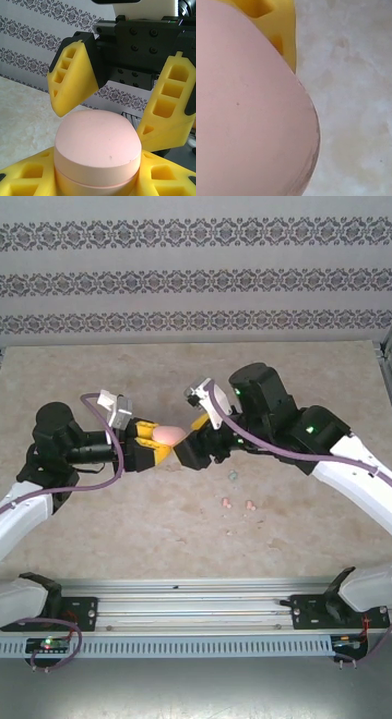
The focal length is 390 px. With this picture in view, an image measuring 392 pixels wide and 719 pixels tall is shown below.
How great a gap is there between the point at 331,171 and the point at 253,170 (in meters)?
0.323

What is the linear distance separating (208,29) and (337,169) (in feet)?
1.057

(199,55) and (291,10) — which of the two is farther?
(291,10)

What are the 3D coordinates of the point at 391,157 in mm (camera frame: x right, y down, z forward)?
(94, 57, 386)

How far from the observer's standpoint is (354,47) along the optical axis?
1.424 ft

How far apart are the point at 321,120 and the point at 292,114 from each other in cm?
33.2

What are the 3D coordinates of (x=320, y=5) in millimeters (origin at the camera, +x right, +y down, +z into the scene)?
(33, -113, 463)

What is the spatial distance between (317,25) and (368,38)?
0.212ft

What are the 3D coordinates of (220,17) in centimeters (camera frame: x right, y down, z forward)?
(-1.8, -2.0, 9.4)

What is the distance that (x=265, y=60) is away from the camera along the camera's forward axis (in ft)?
0.294

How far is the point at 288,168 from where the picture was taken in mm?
84

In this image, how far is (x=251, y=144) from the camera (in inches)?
3.19

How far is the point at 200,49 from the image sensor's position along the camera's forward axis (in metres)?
0.088

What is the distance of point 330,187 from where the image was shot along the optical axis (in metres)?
0.391

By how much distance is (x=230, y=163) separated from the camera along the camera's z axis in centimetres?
8.0

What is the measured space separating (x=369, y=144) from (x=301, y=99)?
0.319m

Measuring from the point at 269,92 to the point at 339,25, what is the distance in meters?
0.377

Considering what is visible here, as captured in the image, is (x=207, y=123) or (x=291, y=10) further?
(x=291, y=10)

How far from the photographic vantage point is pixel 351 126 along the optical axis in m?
0.405

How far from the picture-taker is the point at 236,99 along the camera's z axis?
0.083m
